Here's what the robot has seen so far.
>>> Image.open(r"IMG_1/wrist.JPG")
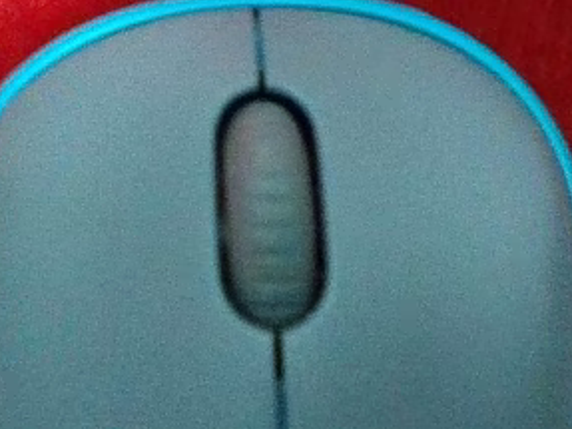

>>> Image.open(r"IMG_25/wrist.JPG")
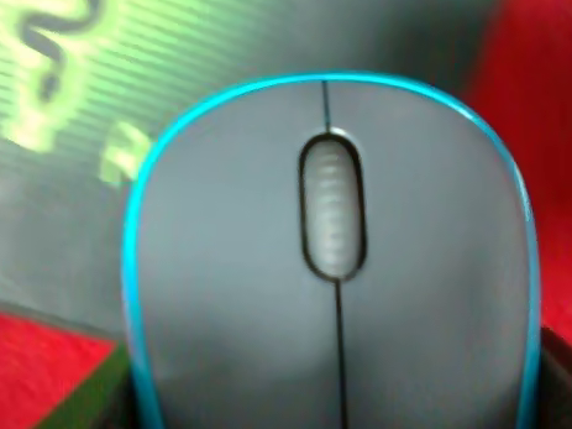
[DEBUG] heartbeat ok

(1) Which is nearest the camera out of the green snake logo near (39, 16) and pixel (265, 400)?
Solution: pixel (265, 400)
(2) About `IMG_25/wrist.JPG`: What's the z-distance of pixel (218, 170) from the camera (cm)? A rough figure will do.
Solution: 10
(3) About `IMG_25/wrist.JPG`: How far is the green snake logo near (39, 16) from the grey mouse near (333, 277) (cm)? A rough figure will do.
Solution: 15
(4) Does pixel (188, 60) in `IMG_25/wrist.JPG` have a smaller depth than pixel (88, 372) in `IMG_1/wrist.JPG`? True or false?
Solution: False.
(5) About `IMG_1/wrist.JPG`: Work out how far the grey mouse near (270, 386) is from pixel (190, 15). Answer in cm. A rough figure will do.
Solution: 3
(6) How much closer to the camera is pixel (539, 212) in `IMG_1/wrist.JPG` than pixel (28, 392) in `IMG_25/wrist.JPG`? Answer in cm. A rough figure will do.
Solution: 14
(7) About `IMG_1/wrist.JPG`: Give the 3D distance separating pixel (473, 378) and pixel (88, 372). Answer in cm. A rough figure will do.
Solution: 3
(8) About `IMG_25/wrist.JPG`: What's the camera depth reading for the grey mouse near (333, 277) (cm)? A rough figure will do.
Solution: 10
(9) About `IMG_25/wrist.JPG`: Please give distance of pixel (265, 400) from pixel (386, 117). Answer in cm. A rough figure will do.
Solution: 4
